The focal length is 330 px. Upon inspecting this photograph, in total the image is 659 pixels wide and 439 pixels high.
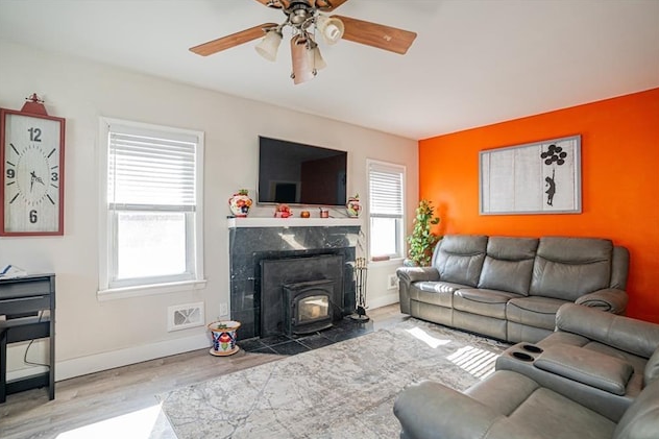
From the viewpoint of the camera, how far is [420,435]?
3.69ft

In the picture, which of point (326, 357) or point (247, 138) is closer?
point (326, 357)

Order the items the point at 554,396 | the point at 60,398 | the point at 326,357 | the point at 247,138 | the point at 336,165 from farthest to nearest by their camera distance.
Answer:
the point at 336,165 > the point at 247,138 > the point at 326,357 > the point at 60,398 > the point at 554,396

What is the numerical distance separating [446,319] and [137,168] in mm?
3697

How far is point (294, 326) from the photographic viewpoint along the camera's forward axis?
362cm

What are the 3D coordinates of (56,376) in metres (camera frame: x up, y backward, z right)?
(-1.27, -2.65, -2.19)

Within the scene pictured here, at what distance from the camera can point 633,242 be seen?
140 inches

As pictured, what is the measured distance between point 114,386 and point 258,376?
1106 mm

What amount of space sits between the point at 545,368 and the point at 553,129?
3509 millimetres

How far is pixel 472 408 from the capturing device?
3.60 ft

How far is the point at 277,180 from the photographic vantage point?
3.82m

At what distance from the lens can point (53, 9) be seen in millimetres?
2143

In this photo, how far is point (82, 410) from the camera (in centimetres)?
225

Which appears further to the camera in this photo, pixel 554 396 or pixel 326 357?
pixel 326 357

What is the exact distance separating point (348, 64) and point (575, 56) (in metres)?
1.89

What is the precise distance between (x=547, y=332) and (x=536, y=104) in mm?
2563

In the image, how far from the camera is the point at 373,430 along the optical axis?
2.02m

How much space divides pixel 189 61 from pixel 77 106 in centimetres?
100

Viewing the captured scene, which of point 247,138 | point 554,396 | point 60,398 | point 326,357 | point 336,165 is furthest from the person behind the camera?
point 336,165

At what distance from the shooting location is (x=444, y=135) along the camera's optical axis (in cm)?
526

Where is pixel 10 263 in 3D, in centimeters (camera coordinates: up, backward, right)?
(-33, -249, -242)

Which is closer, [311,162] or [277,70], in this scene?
[277,70]

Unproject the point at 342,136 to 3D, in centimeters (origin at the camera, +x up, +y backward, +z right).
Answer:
(116, -459, 18)
